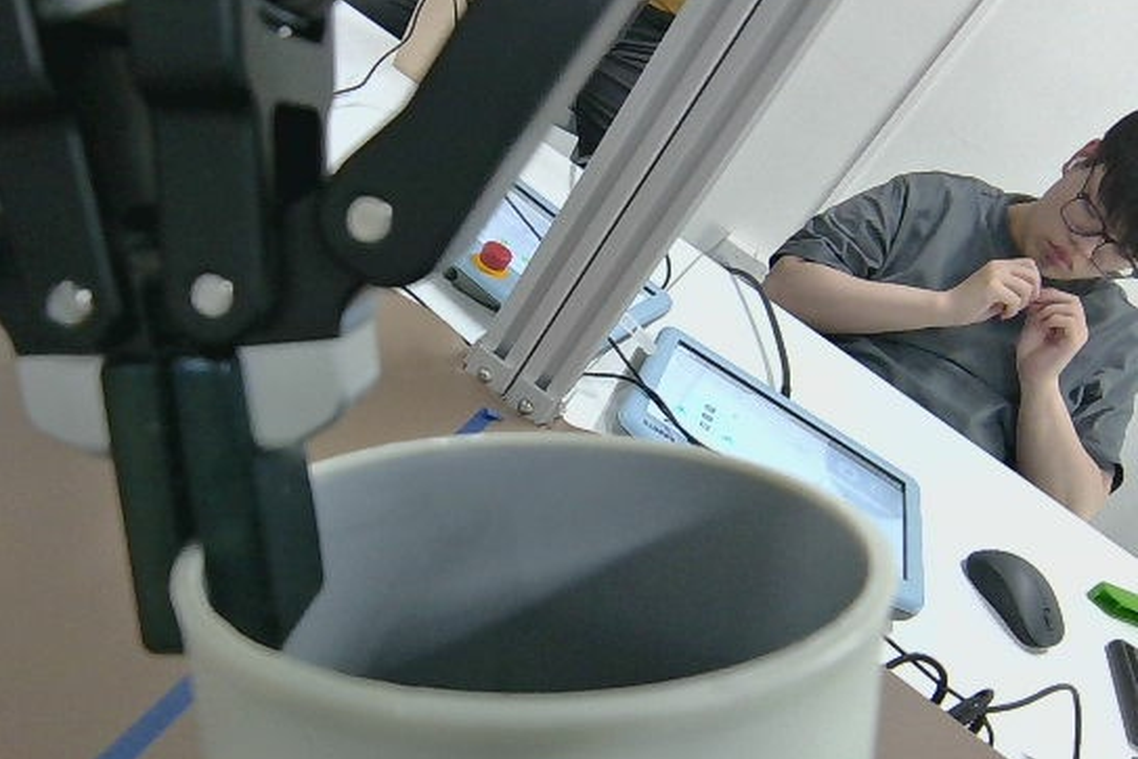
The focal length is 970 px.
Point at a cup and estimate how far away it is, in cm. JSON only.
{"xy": [516, 701], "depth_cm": 8.5}
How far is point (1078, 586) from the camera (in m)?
1.03
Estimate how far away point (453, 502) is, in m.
0.15
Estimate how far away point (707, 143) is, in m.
0.50
